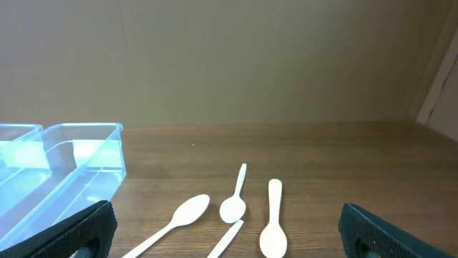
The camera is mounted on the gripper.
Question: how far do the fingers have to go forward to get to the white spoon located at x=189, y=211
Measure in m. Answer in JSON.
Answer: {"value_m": 0.191}

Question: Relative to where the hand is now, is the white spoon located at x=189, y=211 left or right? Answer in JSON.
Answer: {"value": "left"}

